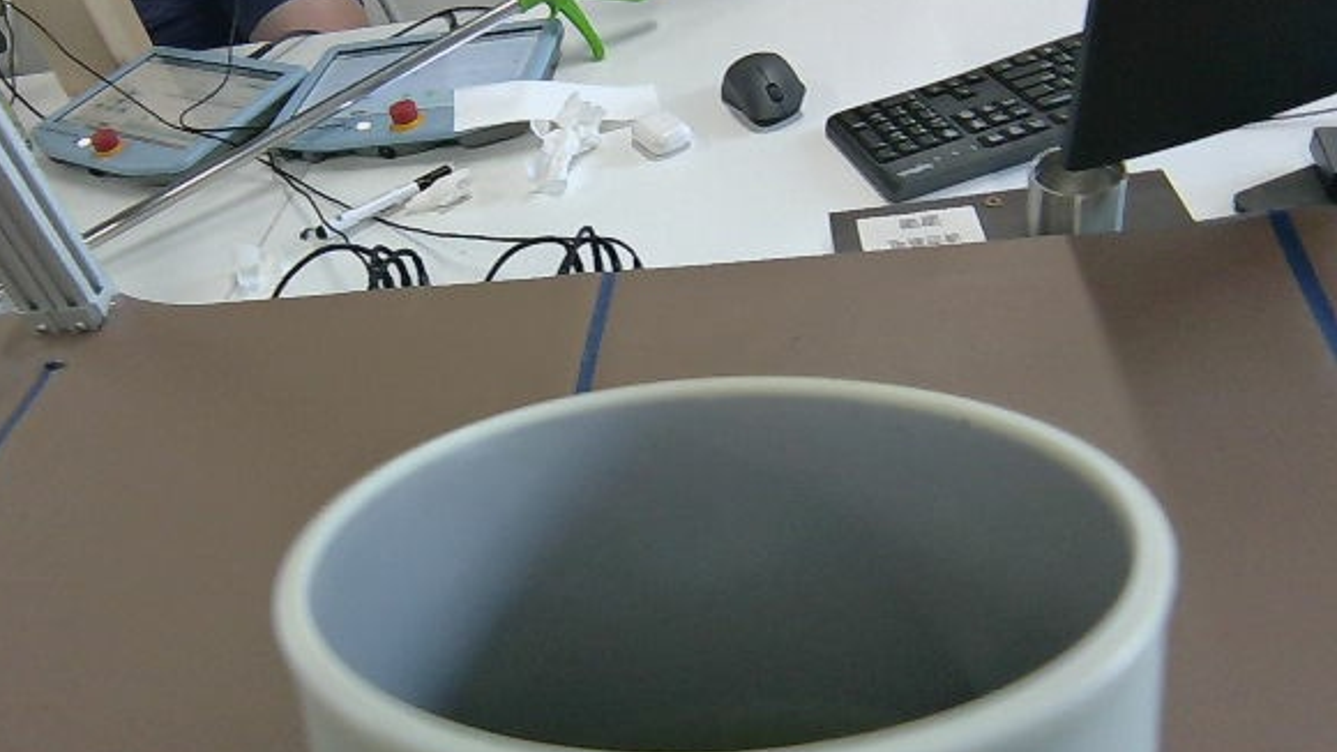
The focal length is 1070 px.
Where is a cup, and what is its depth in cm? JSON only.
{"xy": [706, 635], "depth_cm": 17.2}
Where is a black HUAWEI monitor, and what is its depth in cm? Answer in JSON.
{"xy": [1213, 3], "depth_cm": 58.5}
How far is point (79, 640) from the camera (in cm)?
56.3
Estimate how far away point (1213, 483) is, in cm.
49.5
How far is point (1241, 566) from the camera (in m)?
0.460
